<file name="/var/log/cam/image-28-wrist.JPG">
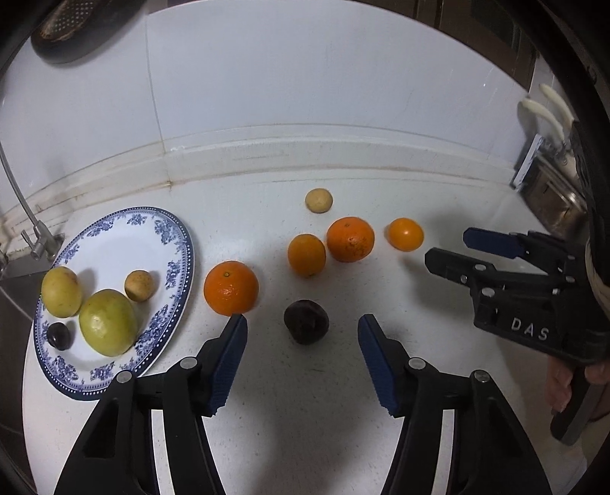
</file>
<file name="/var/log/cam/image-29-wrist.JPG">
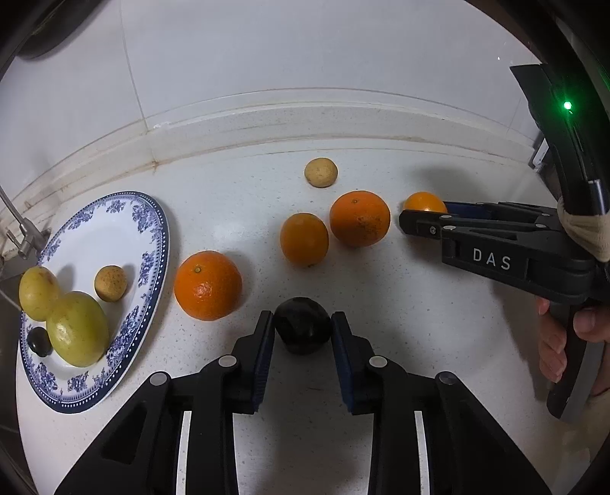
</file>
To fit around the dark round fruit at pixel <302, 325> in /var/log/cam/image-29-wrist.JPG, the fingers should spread 2.6 cm.
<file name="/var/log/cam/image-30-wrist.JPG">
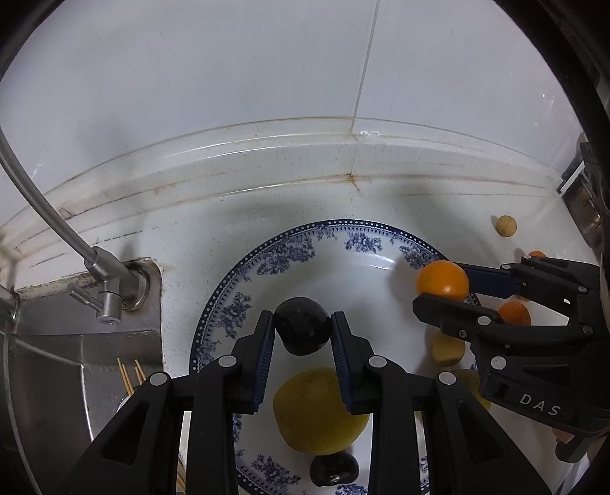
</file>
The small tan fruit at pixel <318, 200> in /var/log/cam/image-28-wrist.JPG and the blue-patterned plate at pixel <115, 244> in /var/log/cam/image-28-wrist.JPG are 22.9 cm apart.
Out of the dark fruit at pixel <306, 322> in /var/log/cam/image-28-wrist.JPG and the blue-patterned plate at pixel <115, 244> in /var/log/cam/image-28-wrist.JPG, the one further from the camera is the blue-patterned plate.
